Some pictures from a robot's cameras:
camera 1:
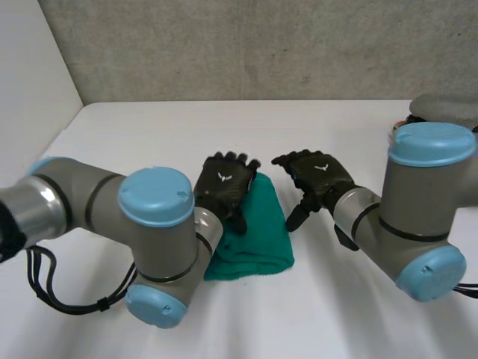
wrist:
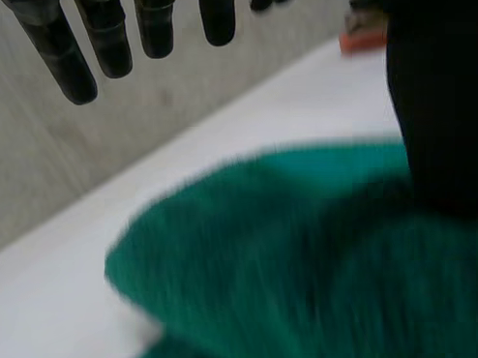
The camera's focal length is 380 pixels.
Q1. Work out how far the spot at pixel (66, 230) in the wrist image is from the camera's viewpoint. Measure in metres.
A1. 0.489 m.

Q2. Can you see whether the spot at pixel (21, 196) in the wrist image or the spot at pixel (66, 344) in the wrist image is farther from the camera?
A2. The spot at pixel (21, 196) in the wrist image.

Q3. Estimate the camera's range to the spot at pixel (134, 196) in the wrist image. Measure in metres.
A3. 0.487 m.

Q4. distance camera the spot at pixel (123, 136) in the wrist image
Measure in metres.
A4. 0.656 m.

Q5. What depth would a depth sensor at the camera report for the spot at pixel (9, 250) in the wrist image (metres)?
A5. 0.542 m.

